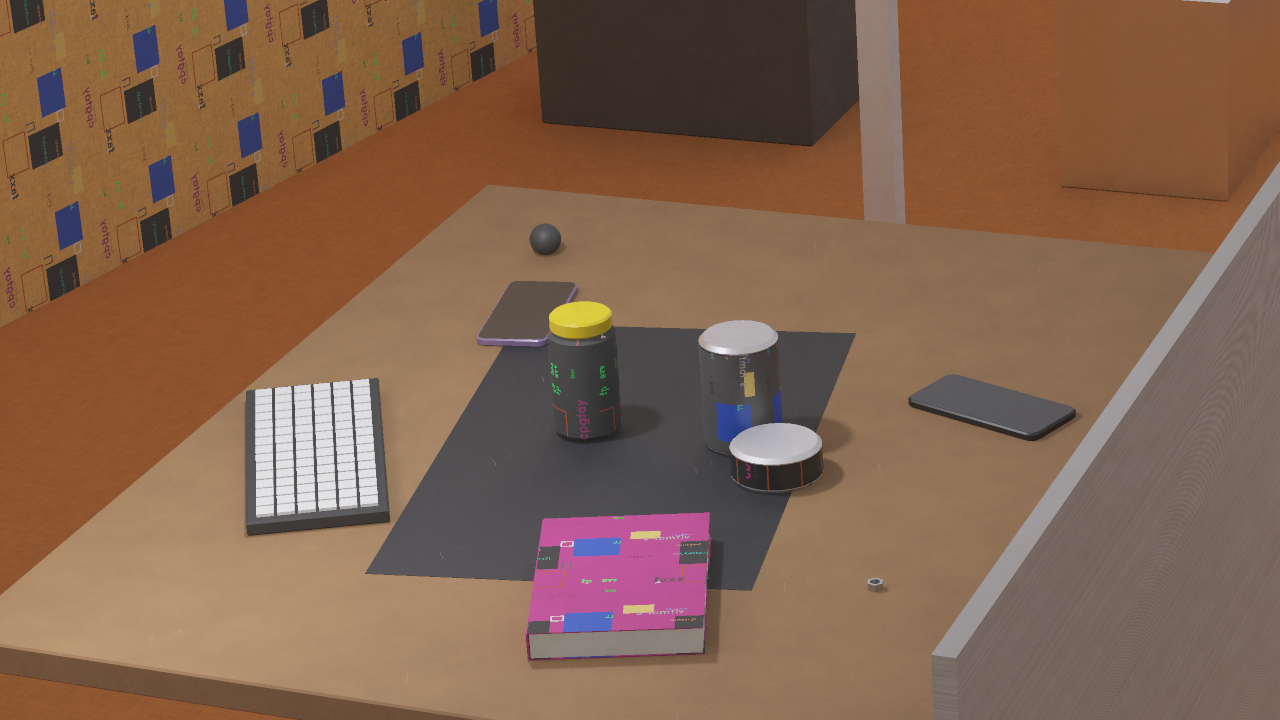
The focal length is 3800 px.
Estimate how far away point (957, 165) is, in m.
6.70
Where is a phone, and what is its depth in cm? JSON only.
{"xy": [992, 407], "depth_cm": 358.6}
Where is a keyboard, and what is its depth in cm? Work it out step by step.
Location: (315, 457)
Edges: (246, 463), (384, 450)
Size in pixels = sqrt((384 - 246)^2 + (463 - 450)^2) = 139 px
True size: about 13.0 cm
Distance = focal length * true size / size in pixels = 3800 * 13.0 / 139 = 355.4 cm
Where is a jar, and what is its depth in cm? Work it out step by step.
Location: (584, 371)
Edges: (579, 302), (589, 440)
Size in pixels = sqrt((589 - 579)^2 + (440 - 302)^2) = 138 px
True size: about 13.0 cm
Distance = focal length * true size / size in pixels = 3800 * 13.0 / 138 = 358.0 cm
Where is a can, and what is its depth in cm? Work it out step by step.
Location: (738, 380)
Edges: (737, 320), (743, 430)
Size in pixels = sqrt((743 - 737)^2 + (430 - 320)^2) = 110 px
True size: about 10.3 cm
Distance = focal length * true size / size in pixels = 3800 * 10.3 / 110 = 355.8 cm
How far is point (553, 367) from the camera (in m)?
3.57
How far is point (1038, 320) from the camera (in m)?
3.79
